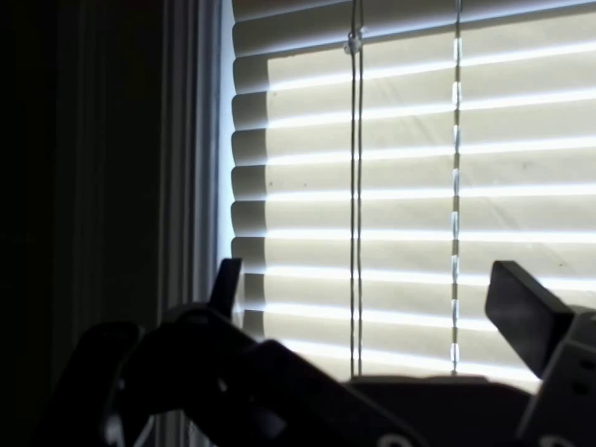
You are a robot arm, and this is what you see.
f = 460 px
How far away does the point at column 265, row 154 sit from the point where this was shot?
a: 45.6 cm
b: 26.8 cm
b
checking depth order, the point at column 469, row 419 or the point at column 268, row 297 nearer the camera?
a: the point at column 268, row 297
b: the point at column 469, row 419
b
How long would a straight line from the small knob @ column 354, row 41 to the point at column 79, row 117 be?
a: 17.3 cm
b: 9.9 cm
a
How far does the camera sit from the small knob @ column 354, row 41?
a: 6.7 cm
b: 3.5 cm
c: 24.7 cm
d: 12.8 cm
c
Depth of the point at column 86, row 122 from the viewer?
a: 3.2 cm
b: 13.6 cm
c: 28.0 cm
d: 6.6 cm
c
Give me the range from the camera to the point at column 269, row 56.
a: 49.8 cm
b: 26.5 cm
b
